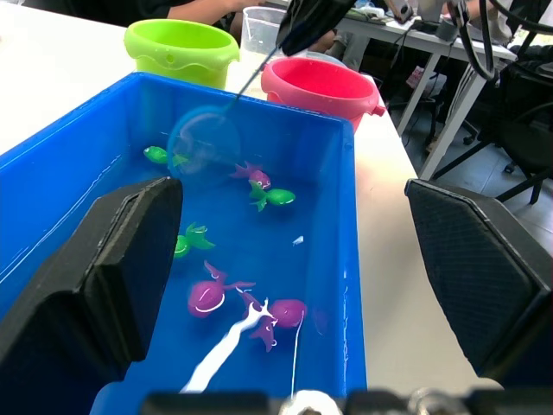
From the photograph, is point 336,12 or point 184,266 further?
point 336,12

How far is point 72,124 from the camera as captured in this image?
8.31 inches

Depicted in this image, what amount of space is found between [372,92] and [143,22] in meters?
0.251

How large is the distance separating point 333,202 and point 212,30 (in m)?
0.272

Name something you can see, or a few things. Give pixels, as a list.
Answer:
- clear cup [262, 27]

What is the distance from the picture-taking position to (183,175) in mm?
283

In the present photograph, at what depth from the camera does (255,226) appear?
0.848ft

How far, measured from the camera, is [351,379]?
0.112 m

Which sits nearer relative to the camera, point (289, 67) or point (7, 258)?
point (7, 258)

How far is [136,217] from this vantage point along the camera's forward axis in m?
0.066

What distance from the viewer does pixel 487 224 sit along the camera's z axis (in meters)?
0.067

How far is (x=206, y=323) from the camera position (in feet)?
0.612

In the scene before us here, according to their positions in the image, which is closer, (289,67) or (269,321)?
(269,321)

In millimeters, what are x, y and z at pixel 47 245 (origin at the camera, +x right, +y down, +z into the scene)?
(-144, 25, 211)

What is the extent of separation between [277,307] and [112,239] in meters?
0.149

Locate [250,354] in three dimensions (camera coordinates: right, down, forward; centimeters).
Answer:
(-1.4, 7.9, 17.8)

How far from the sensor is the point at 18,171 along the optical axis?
178 mm

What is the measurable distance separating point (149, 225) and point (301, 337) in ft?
0.455
